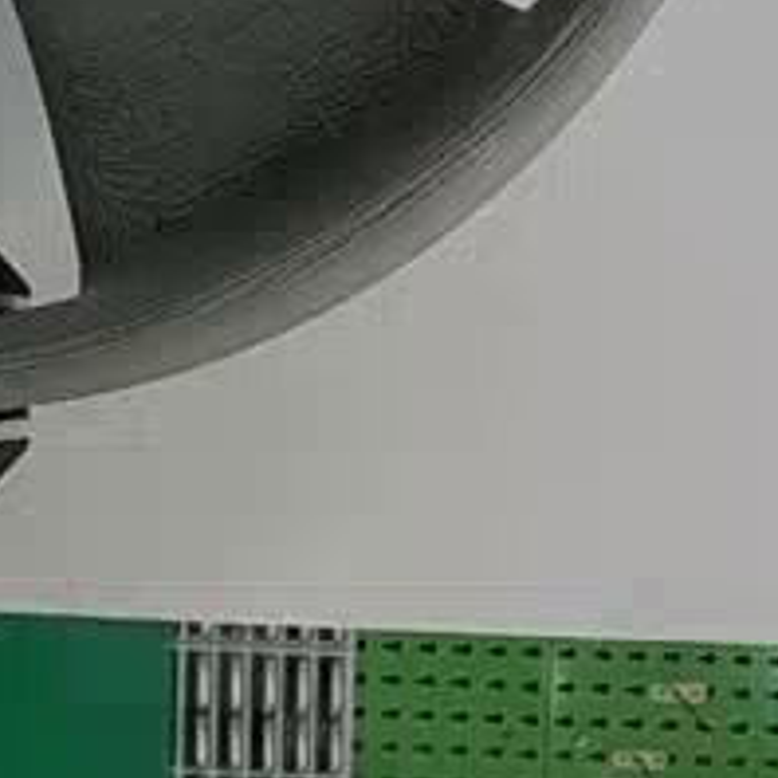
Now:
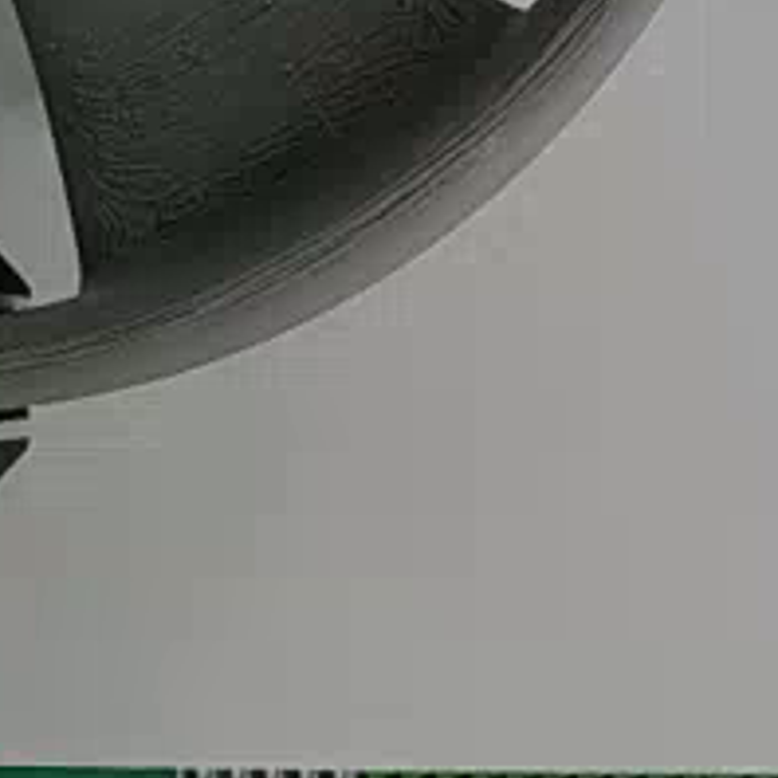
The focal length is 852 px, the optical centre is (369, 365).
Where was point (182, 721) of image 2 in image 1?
[178, 574]
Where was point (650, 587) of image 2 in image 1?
[642, 457]
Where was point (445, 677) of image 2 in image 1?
[437, 539]
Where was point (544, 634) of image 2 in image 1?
[535, 500]
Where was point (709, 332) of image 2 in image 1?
[711, 205]
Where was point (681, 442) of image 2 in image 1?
[679, 314]
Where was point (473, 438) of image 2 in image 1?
[472, 304]
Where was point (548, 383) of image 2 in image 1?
[548, 251]
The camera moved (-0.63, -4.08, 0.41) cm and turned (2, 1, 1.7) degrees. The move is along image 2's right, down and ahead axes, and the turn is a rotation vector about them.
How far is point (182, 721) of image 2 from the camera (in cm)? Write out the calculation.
Match in image 1: (178, 574)
Lens distortion: small
Corrected for the turn = (178, 574) rotated by (-2, -1, -1.7) degrees = (167, 613)
Disparity in y = 613 - 721 = -108 px
Pixels from centre = 613 - 365 = 248 px
Depth = (focal length · move down - pixels from centre · move ahead) / disparity = (852 · (-4.08) - 248 · 0.41) / (-108) = (-3476.16 - 101.68) / (-108) = -3577.84 / (-108) = 33.1 cm
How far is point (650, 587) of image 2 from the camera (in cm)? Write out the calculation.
Match in image 1: (642, 457)
Lens distortion: small
Corrected for the turn = (642, 457) rotated by (-2, -1, -1.7) degrees = (630, 479)
Disparity in y = 479 - 587 = -108 px
Pixels from centre = 479 - 365 = 114 px
Depth = (focal length · move down - pixels from centre · move ahead) / disparity = (852 · (-4.08) - 114 · 0.41) / (-108) = (-3476.16 - 46.74) / (-108) = -3522.9 / (-108) = 32.6 cm
